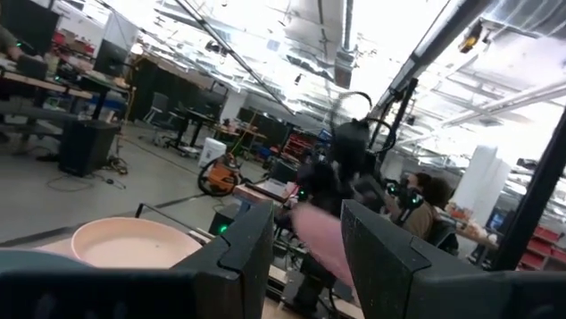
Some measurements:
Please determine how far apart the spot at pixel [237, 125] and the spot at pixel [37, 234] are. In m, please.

About 3.94 m

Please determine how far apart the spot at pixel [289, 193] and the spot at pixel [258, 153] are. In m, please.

About 3.43 m

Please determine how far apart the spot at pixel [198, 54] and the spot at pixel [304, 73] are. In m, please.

About 2.14 m

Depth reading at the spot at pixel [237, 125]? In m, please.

About 5.68 m

